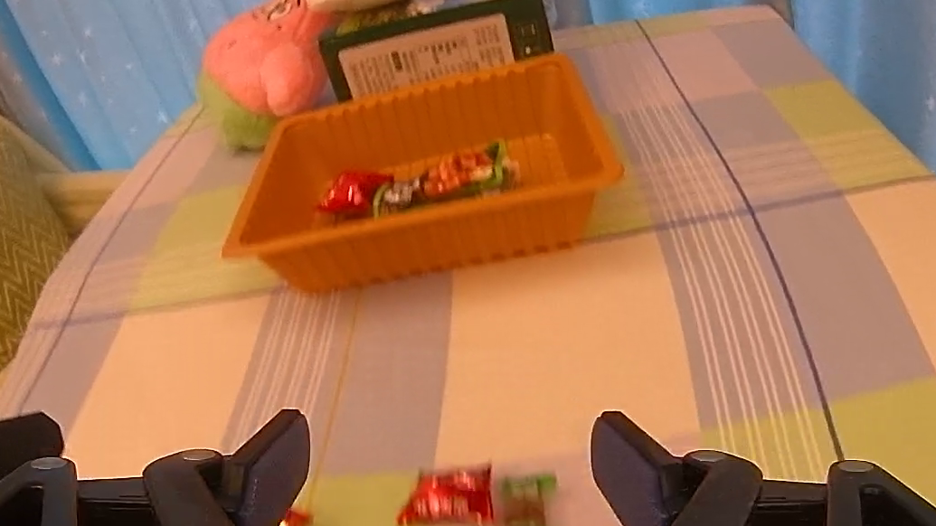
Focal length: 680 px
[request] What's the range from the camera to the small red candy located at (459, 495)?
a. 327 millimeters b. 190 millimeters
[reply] a
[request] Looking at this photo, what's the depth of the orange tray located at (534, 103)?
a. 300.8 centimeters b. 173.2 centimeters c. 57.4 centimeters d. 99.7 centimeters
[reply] c
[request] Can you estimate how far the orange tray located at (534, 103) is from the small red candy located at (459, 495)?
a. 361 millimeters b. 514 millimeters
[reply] a
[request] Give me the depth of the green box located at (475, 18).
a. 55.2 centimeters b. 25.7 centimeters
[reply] a
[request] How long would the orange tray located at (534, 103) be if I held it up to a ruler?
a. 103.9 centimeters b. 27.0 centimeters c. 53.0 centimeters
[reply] b
